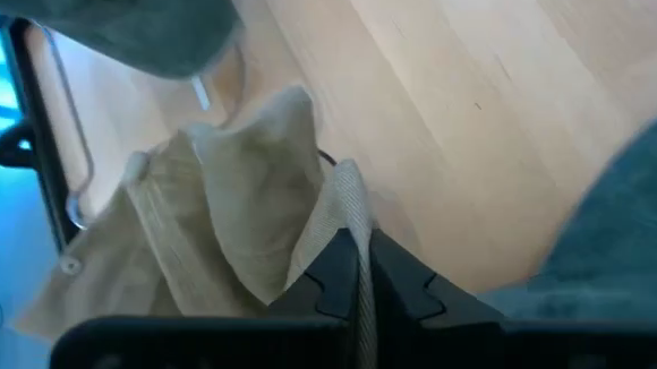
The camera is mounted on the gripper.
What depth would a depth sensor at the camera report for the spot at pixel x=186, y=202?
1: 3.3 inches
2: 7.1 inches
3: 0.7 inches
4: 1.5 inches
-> 2: 7.1 inches
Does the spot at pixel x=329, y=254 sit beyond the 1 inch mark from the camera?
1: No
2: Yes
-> 2: Yes
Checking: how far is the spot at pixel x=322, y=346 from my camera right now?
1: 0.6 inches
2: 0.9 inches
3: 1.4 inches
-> 3: 1.4 inches
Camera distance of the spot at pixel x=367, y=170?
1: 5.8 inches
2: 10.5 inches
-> 2: 10.5 inches
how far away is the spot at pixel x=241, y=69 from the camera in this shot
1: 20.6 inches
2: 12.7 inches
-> 2: 12.7 inches
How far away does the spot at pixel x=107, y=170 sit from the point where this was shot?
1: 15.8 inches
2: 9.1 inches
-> 1: 15.8 inches
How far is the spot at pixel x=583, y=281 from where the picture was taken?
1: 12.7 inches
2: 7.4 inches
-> 2: 7.4 inches
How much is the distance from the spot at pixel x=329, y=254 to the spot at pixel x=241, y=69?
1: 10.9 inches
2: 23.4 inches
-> 1: 10.9 inches
